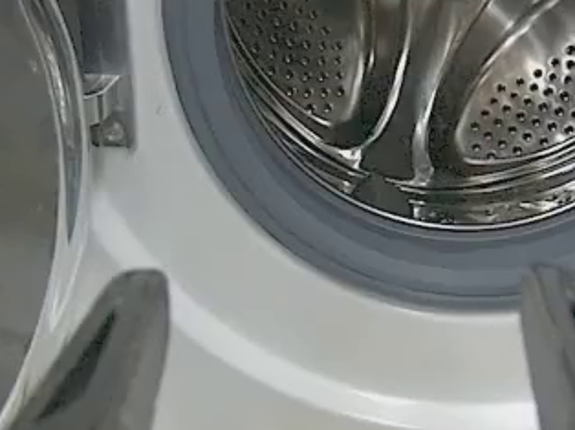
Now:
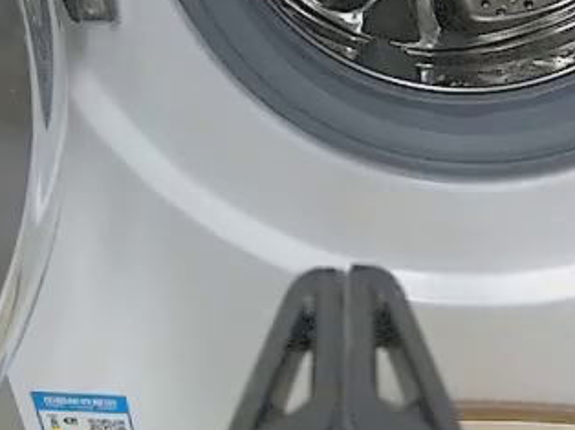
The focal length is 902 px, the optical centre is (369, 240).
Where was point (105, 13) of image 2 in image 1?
[123, 140]
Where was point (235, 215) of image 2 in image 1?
[228, 333]
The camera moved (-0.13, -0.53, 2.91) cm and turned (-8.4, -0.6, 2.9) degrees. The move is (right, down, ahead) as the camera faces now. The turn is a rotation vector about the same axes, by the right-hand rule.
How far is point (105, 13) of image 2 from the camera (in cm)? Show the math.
Same point in image 1: (123, 140)
Lens distortion: small
Corrected for the turn = (123, 140) rotated by (8.4, 0.6, -2.9) degrees = (118, 16)
Disparity in x = 118 - 105 = 13 px
Pixels from centre = 118 - 369 = -251 px
Depth = (focal length * move right - pixels from centre * move ahead) / disparity = (902 * (-0.13) - (-251) * 2.91) / 13 = (-117.26 - (-730.41)) / 13 = 613.15 / 13 = 47.2 cm
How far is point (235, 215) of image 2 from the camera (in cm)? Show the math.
Same point in image 1: (228, 333)
Lens distortion: small
Corrected for the turn = (228, 333) rotated by (8.4, 0.6, -2.9) degrees = (240, 207)
Disparity in y = 207 - 215 = -8 px, too small to triangulate
Depth: about 53.3 cm
